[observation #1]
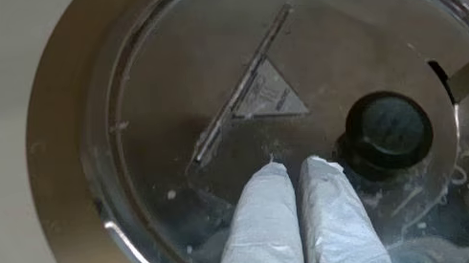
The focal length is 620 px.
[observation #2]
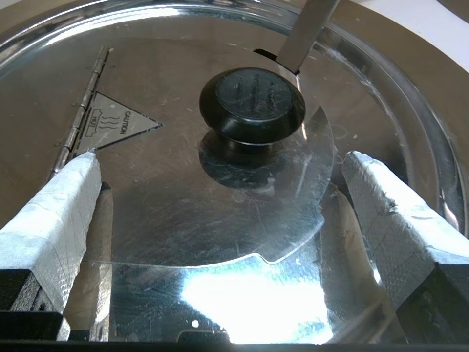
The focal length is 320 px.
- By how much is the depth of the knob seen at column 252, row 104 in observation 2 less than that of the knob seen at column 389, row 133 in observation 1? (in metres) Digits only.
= 0.179
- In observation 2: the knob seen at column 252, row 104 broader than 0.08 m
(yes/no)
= no
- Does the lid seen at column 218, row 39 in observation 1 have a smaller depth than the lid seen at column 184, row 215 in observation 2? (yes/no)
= no
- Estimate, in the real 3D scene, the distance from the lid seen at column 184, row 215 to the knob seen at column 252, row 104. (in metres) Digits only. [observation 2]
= 0.052
